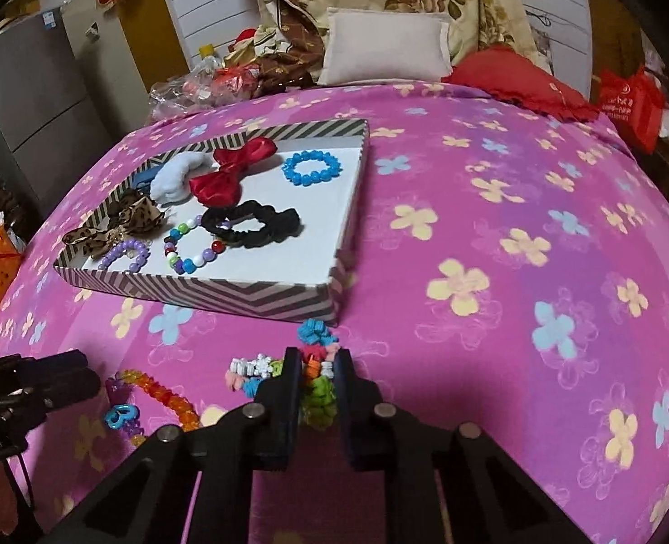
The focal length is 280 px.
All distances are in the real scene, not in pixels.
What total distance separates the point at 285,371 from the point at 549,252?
0.20 m

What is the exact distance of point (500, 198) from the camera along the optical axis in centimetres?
20.7

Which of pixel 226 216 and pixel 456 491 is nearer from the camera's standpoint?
pixel 456 491

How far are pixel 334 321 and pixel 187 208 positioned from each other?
0.710 feet

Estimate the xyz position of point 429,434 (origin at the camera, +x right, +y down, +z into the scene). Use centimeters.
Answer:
(2.9, 4.8, 6.9)

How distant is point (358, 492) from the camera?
0.09 meters

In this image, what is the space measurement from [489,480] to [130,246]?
0.31 meters

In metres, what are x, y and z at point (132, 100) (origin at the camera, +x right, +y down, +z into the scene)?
(-1.150, -1.043, 1.070)

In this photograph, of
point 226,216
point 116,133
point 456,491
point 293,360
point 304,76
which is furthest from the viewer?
point 116,133

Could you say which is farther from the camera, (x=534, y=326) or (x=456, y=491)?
(x=534, y=326)

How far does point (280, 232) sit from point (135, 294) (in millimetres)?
126

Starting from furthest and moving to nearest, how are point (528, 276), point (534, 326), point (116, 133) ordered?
point (116, 133)
point (528, 276)
point (534, 326)

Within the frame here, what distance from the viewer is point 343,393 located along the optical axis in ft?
0.30

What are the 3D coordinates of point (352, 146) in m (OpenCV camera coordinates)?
(0.022, -0.140, 0.287)

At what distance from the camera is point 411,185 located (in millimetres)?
231

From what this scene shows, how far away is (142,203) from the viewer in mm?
213

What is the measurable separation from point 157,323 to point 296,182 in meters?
0.17

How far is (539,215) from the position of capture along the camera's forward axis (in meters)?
0.19

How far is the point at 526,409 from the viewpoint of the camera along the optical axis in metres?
0.10

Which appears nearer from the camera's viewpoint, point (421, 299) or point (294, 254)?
point (421, 299)

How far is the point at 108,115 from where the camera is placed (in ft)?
3.67

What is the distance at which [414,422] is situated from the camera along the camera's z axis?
7.3 centimetres

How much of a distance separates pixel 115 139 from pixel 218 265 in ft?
6.30
